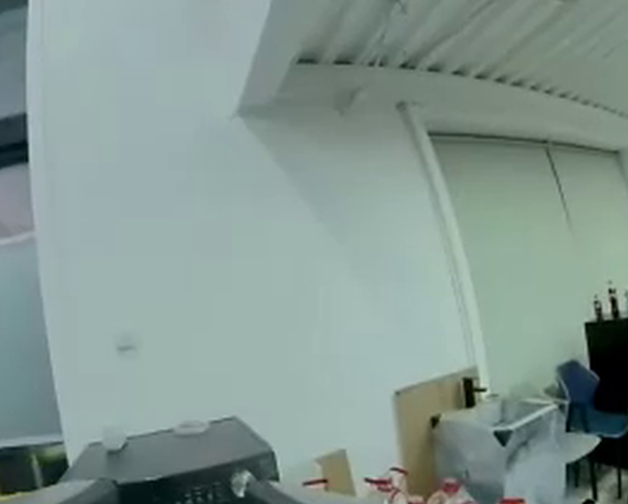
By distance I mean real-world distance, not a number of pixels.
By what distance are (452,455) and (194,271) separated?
1.626 metres

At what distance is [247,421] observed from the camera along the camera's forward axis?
156.9 cm

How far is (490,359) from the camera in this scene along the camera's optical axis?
2.398 metres

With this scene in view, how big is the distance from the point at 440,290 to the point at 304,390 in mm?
1028

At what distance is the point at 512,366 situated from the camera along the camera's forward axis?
2.476 m

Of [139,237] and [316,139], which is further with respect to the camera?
[316,139]

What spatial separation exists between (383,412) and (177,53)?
7.549 ft

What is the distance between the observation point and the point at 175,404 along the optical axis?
145.6cm

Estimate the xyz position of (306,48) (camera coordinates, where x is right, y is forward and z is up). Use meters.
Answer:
(0.013, 2.015, 1.153)

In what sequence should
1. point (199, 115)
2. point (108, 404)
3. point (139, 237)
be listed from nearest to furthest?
point (108, 404) < point (139, 237) < point (199, 115)

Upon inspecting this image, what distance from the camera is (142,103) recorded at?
68.72 inches

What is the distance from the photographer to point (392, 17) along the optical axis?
1.882 metres

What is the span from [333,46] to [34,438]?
278.5 centimetres

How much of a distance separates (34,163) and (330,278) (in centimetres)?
164.2

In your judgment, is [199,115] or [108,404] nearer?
[108,404]

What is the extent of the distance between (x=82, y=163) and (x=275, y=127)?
106.6cm

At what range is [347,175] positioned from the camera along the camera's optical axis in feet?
6.998

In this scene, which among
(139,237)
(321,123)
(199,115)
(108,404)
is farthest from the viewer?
(321,123)

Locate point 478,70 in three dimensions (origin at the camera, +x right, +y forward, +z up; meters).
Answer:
(1.250, 2.634, 1.308)

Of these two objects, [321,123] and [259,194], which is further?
[321,123]

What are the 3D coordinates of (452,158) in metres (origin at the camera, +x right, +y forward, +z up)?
(1.015, 2.723, 0.671)

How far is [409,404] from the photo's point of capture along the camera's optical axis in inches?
75.33

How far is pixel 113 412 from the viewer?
1332 millimetres
